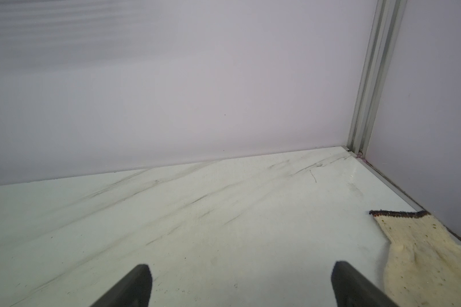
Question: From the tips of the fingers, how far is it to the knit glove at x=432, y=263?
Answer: 9.1 inches

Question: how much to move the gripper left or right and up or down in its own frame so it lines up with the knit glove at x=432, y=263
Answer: right 7.9 inches, down 3.5 inches

